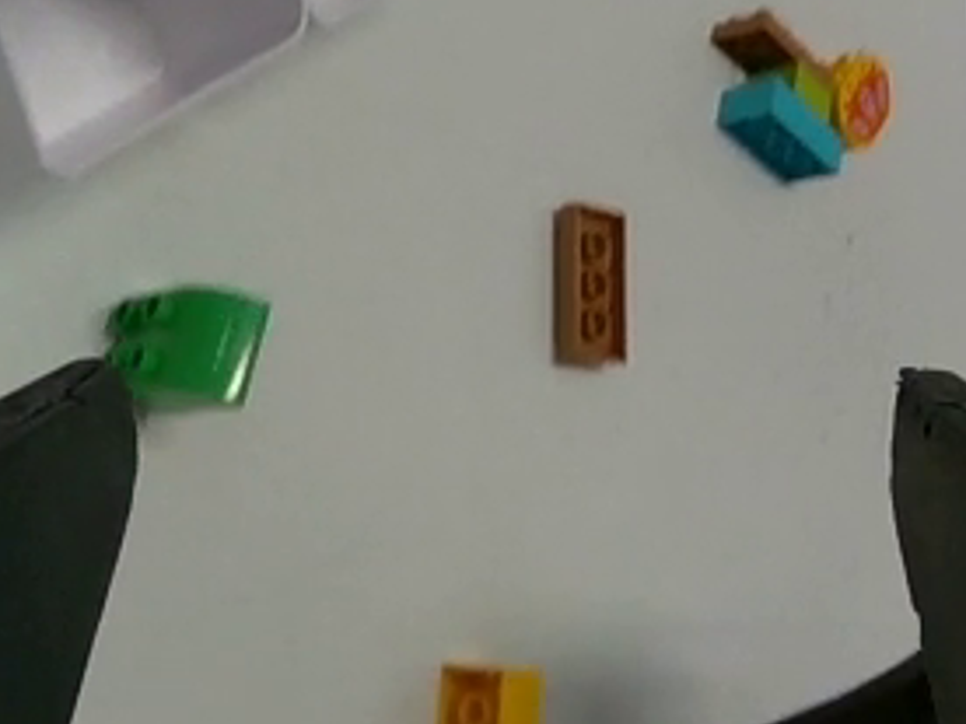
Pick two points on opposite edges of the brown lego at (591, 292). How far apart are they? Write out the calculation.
True size: about 6.8 cm
Opposite edges: (591, 204), (591, 368)
Size in the image = 368 - 204 = 164 px
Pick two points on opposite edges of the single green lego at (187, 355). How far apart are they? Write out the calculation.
True size: about 3.5 cm
Opposite edges: (187, 285), (187, 407)
Size in the image = 407 - 285 = 122 px
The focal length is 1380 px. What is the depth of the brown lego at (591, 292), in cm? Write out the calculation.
Depth = focal length * true size / size in the image = 1380 * 6.8 / 164 = 57.2 cm
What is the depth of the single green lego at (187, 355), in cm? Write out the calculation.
Depth = focal length * true size / size in the image = 1380 * 3.5 / 122 = 39.6 cm
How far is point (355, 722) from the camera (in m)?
0.46
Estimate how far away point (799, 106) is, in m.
0.66
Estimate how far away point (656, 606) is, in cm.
58.4
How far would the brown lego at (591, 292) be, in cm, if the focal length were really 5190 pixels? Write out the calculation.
Depth = focal length * true size / size in the image = 5190 * 6.8 / 164 = 215.2 cm
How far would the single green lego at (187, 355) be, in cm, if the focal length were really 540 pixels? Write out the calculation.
Depth = focal length * true size / size in the image = 540 * 3.5 / 122 = 15.5 cm
